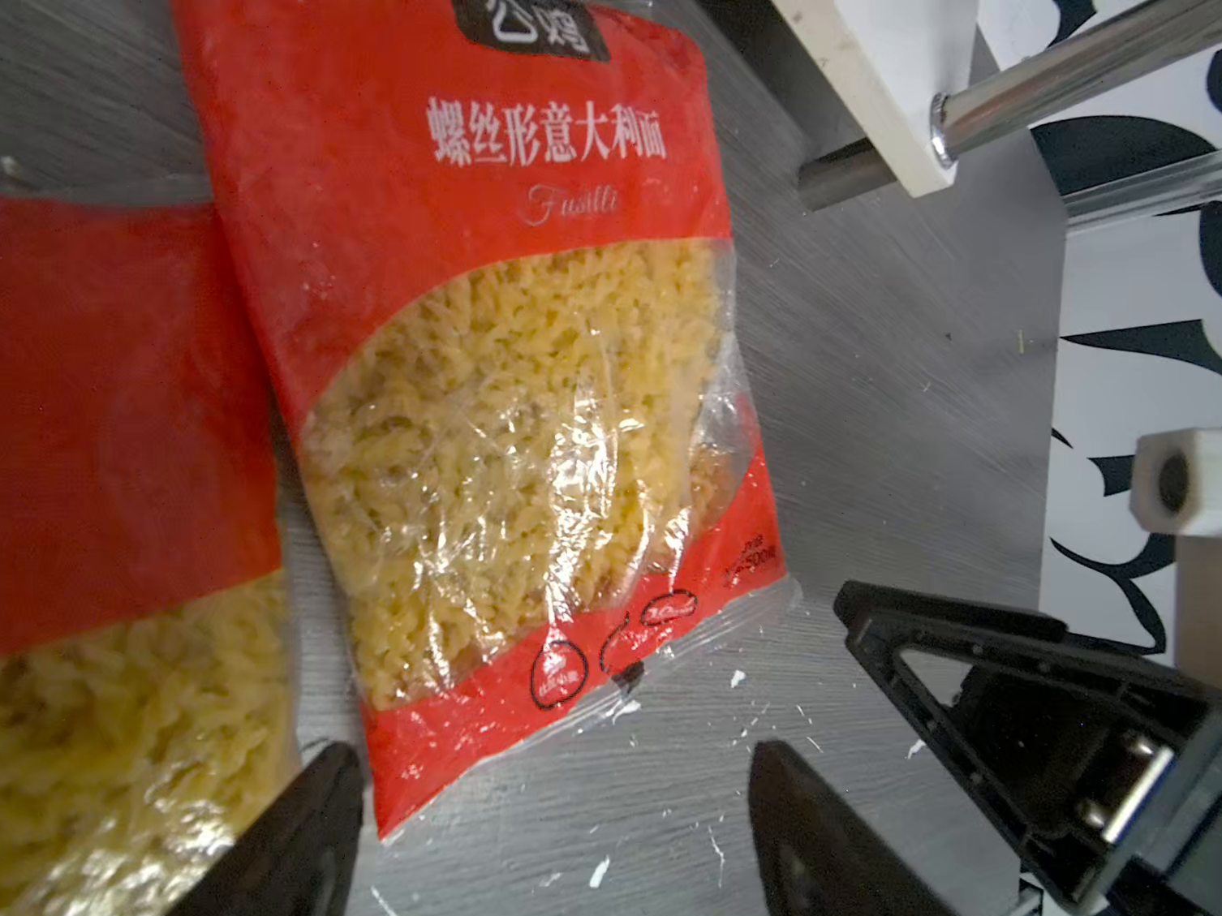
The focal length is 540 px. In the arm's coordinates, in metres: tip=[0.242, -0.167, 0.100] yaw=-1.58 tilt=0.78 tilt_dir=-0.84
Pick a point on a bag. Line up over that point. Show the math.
Bag: at (463, 160)
Where the gripper would land: (403, 673)
Gap right in the image ≈ 0.005 m
Gap up in the image ≈ 0.123 m
Image right, in the arm's axes = (cos(yaw), sin(yaw)) = (cos(-1.58), sin(-1.58)) = (-0.009, -1.000)
Image up, in the arm's axes = (-sin(yaw), cos(yaw)) = (1.000, -0.009)
Move = gap right * image right + gap up * image up = 0.005 * (-0.009, -1.000) + 0.123 * (1.000, -0.009) = (0.123, -0.006) m
New position = tip + move = (0.242, -0.167) + (0.123, -0.006) = (0.365, -0.173) m
Distance to move = sqrt(0.123^2 + (-0.006)^2) = 0.123 m
Lined up to begin with (within 0.02 m)? 0.123 >= 0.02, so no
